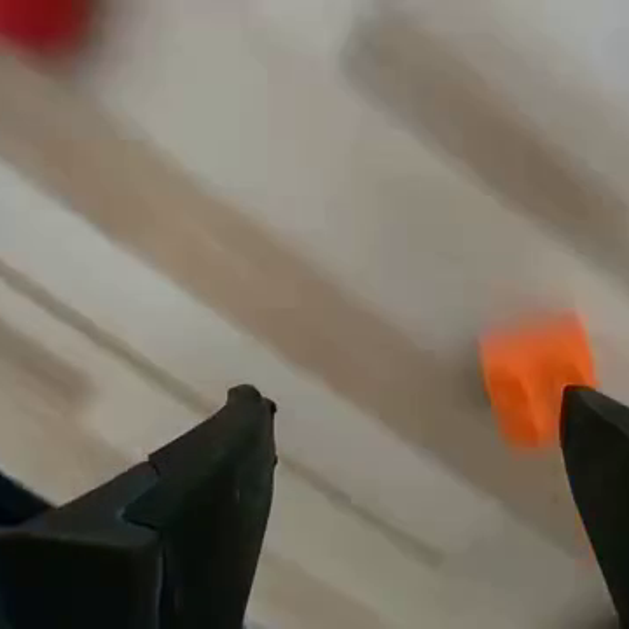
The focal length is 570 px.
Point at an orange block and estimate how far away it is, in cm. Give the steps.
Position in the image: (535, 355)
Opposite edges: (489, 394), (593, 371)
Apparent size = √((593 - 489)² + (394 - 371)²) = 107 px
True size ≈ 3.4 cm
Depth = focal length · true size / apparent size = 570 · 3.4 / 107 = 18.1 cm
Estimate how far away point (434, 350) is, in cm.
19.3
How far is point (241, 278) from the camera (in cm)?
19.4
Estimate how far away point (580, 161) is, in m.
0.158
